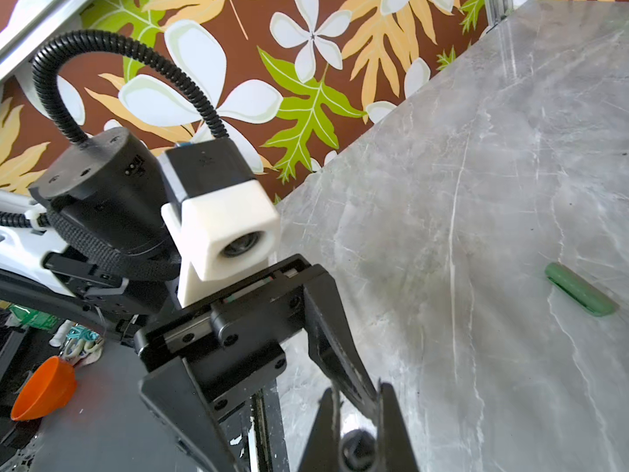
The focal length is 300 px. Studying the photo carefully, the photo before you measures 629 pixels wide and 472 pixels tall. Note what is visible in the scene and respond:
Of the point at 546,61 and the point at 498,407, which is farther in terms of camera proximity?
the point at 546,61

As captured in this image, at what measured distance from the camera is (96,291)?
0.255 meters

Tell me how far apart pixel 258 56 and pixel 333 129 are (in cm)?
19.6

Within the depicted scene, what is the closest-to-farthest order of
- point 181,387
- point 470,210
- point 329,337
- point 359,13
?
point 181,387 < point 329,337 < point 470,210 < point 359,13

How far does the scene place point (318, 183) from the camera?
600 millimetres

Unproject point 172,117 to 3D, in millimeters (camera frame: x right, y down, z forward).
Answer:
(-248, -199, 567)

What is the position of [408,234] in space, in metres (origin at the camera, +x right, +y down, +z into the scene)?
(0.133, -0.002, 0.397)

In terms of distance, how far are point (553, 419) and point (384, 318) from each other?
0.177m

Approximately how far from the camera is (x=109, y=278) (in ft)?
0.816

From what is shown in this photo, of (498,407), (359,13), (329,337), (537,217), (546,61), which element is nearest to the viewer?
(329,337)

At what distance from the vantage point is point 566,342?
0.231m

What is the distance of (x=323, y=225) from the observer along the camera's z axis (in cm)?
51.7

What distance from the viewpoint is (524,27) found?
1.615 ft

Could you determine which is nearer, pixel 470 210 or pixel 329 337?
pixel 329 337

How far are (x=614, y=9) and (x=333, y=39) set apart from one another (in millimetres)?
445

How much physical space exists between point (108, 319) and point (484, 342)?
39.5 cm

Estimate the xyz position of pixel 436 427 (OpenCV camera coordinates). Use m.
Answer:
(0.113, 0.164, 0.258)

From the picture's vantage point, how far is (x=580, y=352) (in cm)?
22.2

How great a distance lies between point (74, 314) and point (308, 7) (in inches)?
21.51

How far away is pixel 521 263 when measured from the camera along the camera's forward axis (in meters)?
0.287

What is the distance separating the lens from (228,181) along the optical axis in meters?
0.120

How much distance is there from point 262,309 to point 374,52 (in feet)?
1.938

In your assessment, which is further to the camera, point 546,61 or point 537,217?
point 546,61
